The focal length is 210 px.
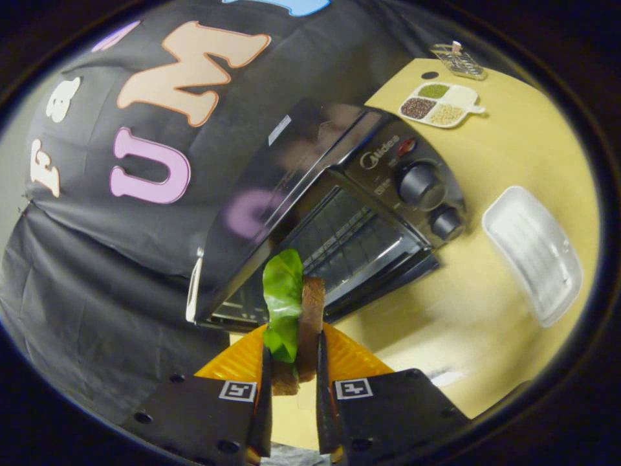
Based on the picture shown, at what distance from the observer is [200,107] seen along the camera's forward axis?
0.418m

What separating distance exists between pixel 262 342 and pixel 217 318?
0.171 m

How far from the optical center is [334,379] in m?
0.071

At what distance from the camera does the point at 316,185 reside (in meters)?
0.131

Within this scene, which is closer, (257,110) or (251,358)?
(251,358)

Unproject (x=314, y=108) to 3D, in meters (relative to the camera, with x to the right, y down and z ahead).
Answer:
(0.008, -0.157, 0.195)

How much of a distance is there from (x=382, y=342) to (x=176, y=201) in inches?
30.08

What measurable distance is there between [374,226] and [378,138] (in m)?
0.198

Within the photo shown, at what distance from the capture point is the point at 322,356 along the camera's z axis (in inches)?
3.51

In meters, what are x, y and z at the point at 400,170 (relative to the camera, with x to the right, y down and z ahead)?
(0.061, -0.048, 0.128)

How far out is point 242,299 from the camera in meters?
0.289

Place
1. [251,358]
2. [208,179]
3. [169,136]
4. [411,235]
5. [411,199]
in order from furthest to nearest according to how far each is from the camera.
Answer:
[208,179]
[169,136]
[411,235]
[411,199]
[251,358]

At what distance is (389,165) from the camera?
12.4 cm

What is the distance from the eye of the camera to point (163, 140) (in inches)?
18.22

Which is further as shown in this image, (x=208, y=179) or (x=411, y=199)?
(x=208, y=179)

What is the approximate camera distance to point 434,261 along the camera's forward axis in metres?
0.211

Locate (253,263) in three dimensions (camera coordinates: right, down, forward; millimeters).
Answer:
(-46, 28, 166)

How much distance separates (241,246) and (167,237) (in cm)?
74.6

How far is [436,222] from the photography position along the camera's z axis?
0.570ft

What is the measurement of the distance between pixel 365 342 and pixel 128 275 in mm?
913

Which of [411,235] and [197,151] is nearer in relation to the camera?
[411,235]

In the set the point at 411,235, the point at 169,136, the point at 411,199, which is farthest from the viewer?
the point at 169,136

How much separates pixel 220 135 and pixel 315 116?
0.459 meters
